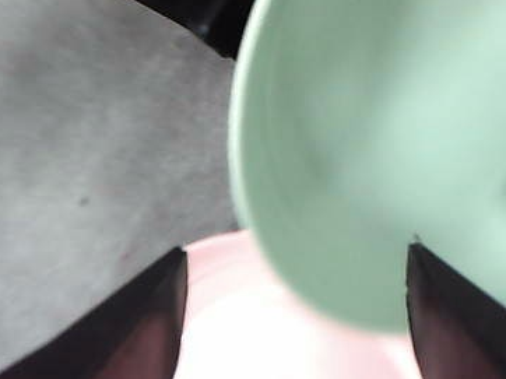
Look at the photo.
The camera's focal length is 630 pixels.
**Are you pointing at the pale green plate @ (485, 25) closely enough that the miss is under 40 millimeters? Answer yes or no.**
no

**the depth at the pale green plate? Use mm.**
232

